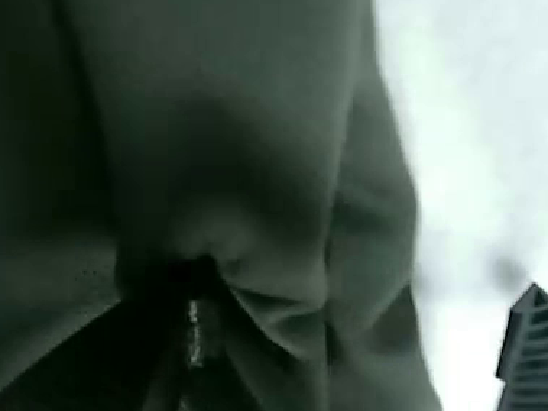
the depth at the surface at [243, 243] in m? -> 0.126 meters
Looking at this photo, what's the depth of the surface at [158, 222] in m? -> 0.126 meters
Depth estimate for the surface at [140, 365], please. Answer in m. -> 0.101 meters
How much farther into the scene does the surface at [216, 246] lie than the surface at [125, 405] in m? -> 0.036 meters
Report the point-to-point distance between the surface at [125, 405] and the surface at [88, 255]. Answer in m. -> 0.047 meters
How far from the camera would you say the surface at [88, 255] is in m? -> 0.132 meters
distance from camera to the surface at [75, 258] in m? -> 0.132 meters
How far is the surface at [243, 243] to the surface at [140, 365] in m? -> 0.034 meters
